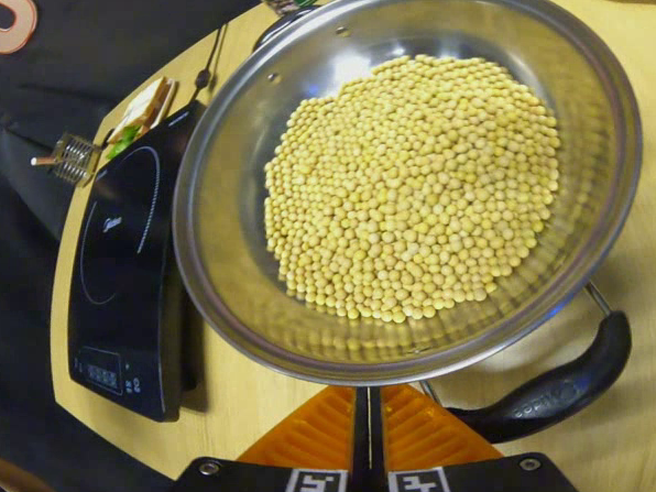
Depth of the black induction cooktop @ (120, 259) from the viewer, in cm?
Close to 30.5 cm.
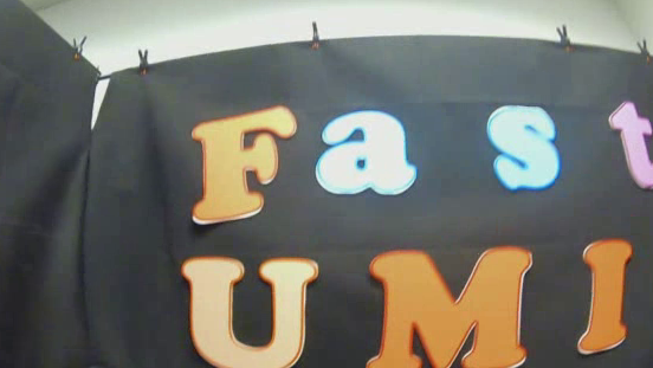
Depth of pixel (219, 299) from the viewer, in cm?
Close to 60.1 cm.
